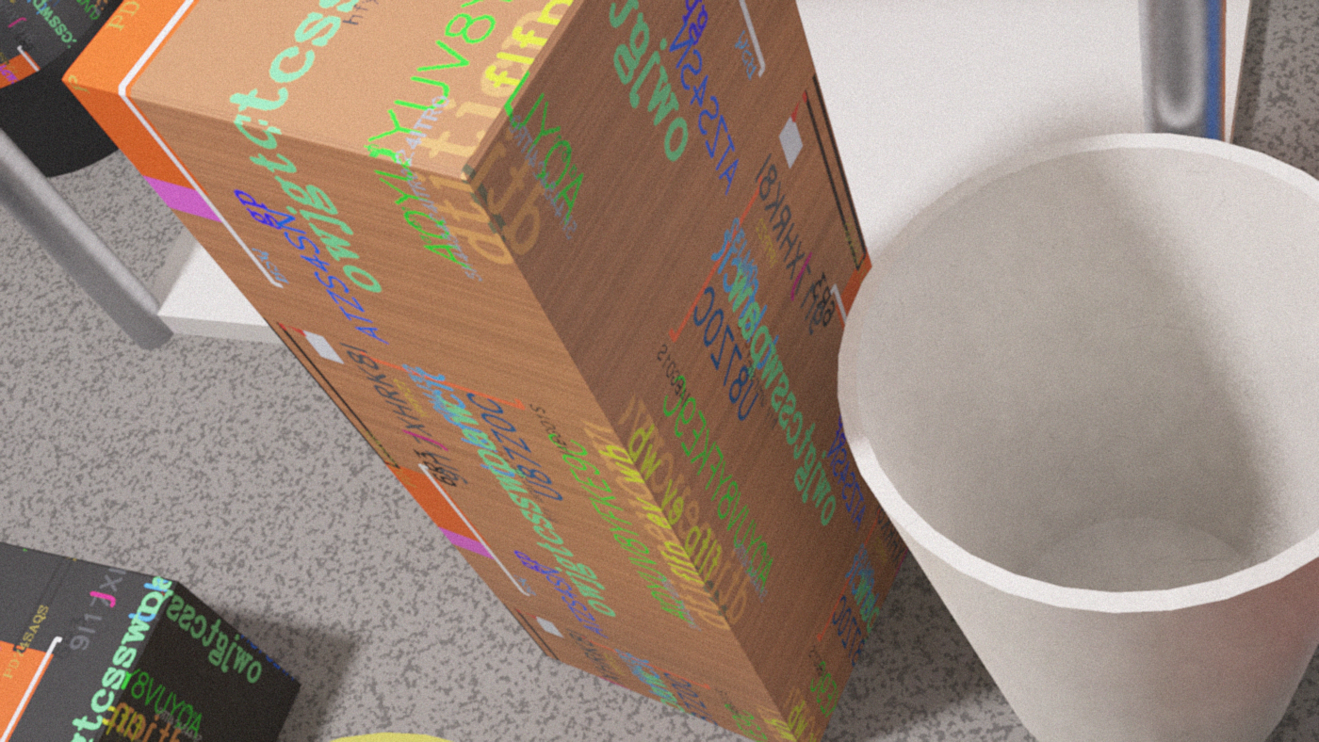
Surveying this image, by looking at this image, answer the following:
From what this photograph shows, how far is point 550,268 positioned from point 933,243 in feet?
0.30

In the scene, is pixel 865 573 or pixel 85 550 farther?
pixel 85 550

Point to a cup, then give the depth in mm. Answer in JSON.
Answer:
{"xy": [1107, 429], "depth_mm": 324}

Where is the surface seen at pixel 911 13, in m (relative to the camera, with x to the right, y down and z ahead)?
(0.069, -0.098, 0.439)

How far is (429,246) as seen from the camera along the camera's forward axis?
0.20m

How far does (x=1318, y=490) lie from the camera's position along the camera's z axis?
28.8 centimetres

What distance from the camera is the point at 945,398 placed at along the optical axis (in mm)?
294

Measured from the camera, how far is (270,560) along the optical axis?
41.0 centimetres

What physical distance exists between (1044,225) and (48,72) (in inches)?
13.13

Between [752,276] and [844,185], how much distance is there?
3.3cm

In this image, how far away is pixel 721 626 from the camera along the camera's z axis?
286mm

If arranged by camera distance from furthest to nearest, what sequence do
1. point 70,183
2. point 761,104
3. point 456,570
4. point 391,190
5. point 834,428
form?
1. point 70,183
2. point 456,570
3. point 834,428
4. point 761,104
5. point 391,190

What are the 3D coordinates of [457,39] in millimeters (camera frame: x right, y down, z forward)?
(-25, -41, 196)

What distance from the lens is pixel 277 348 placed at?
0.45 m

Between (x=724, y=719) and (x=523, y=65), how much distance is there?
19.1 centimetres

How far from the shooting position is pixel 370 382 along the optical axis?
26.2cm

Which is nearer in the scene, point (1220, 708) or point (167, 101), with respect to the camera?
point (167, 101)

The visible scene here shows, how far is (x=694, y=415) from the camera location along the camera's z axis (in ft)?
0.82
